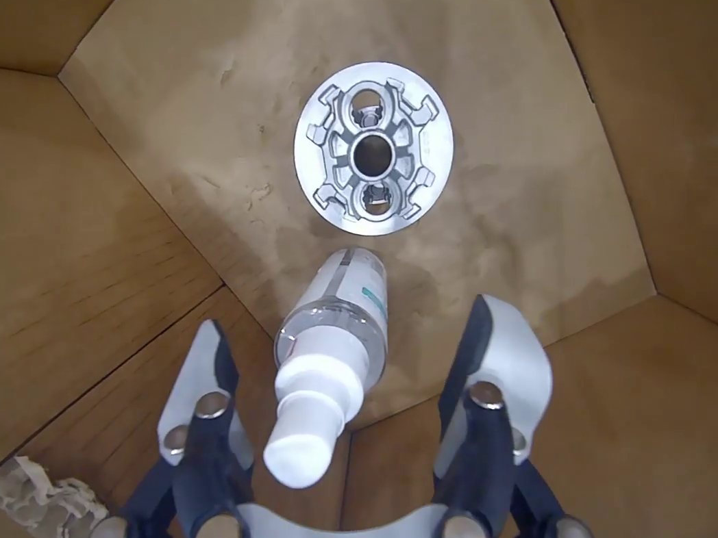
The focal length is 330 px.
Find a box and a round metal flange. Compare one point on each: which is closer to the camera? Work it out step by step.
Box: at (31, 211), depth ~ 12.6 cm
Round metal flange: at (372, 146), depth ~ 15.8 cm
Compare the depths: 12.6 < 15.8
Closer to the camera: box
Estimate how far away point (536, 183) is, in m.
0.169
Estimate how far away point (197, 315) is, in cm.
17.7
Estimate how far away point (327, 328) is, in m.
0.101
